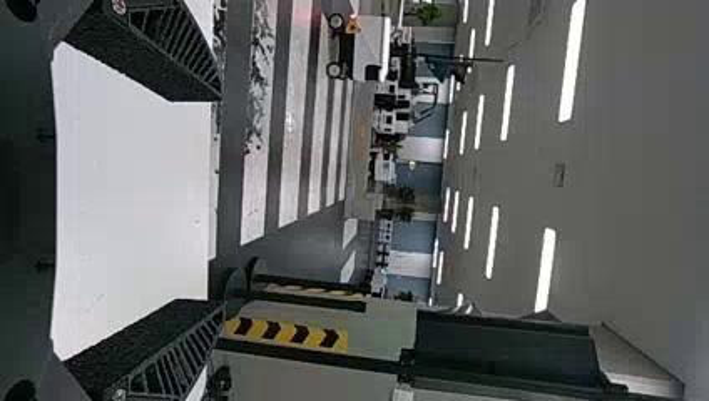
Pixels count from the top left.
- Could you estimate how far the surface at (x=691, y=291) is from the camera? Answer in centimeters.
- 201.4 cm
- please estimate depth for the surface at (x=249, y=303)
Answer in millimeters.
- 2650 mm
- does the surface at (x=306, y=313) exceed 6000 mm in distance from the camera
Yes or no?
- no
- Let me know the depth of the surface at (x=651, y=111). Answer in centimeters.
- 249.2 cm
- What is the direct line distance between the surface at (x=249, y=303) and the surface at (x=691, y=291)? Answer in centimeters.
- 274.1 cm
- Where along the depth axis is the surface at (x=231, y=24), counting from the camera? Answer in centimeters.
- 207.0 cm
